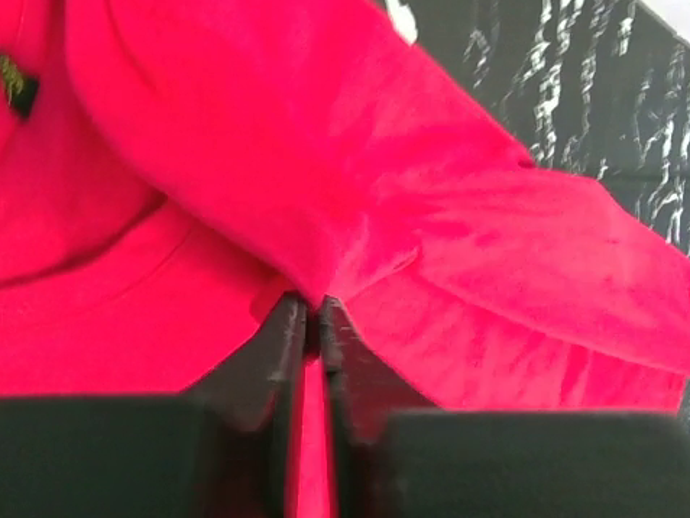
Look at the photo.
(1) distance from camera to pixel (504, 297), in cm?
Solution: Estimated at 34.9 cm.
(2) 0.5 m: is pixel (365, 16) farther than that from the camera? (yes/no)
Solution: No
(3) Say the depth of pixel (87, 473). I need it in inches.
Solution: That's 1.2 in.
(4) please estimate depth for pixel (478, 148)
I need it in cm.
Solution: I'd estimate 32.4 cm.
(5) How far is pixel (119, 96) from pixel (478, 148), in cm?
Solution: roughly 20.2 cm
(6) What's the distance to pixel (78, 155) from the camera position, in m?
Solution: Estimated at 0.198 m.
